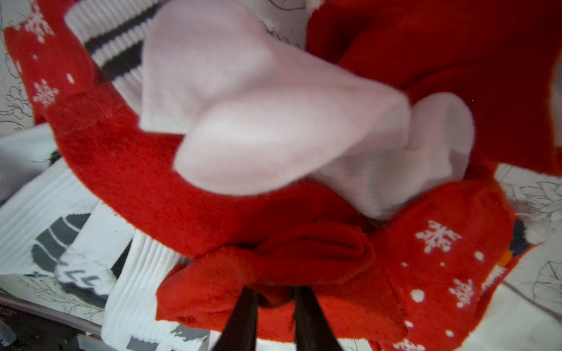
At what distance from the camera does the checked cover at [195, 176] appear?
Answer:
Not in view
Which object has the greater depth, the spot at pixel [50, 111] or the spot at pixel [69, 29]?
Answer:
The spot at pixel [69, 29]
Could you check if the plain red sock at [274, 261] is closer to the camera than 20 cm? Return a boolean.
Answer:
True
How far away from the viewer does the spot at pixel [447, 240] sit?
Answer:
10.0 cm
